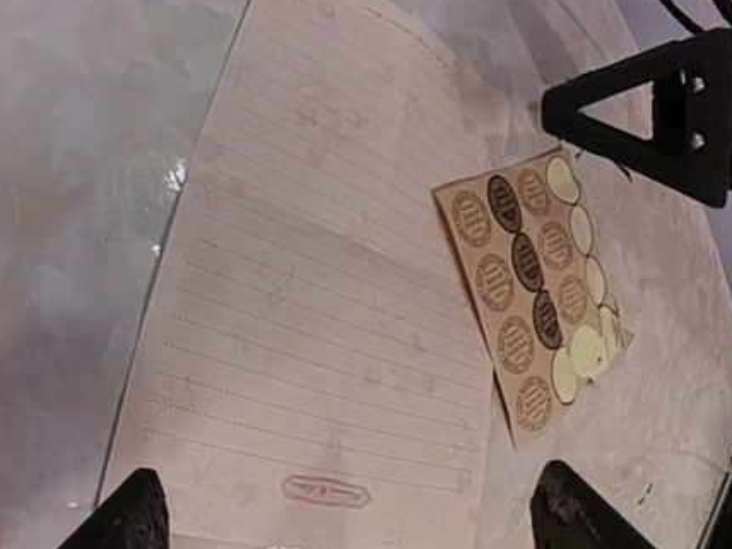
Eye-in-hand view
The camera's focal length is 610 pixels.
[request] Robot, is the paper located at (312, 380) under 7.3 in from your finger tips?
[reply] Yes.
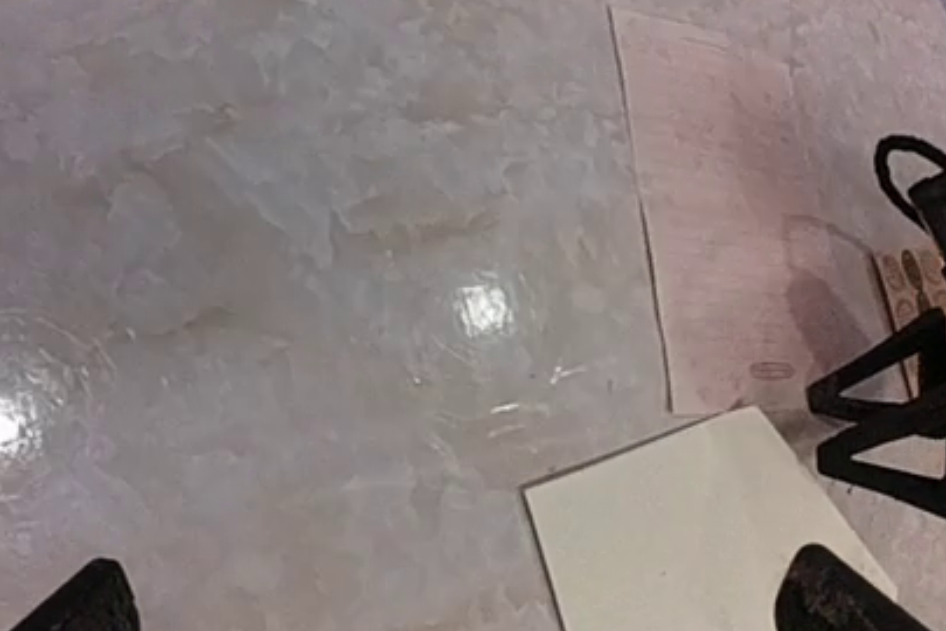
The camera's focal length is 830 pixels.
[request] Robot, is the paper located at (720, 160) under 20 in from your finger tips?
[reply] Yes.
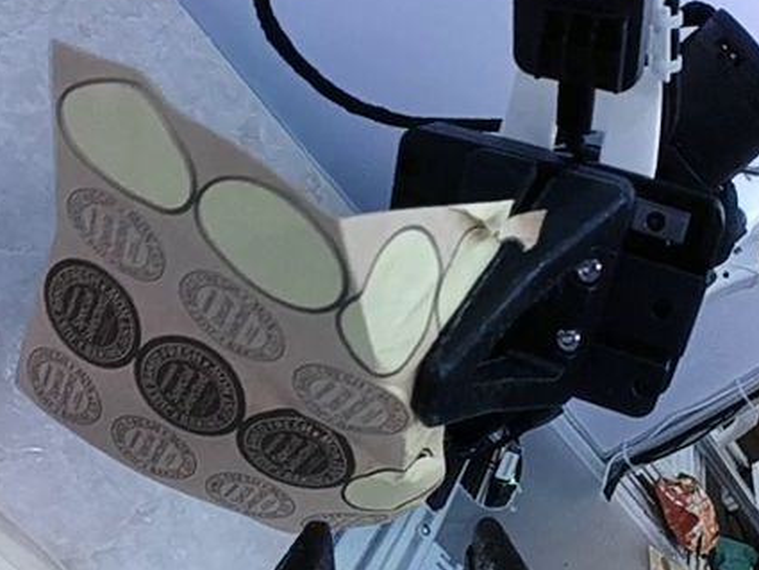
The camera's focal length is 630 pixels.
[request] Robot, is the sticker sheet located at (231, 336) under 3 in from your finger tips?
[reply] Yes.
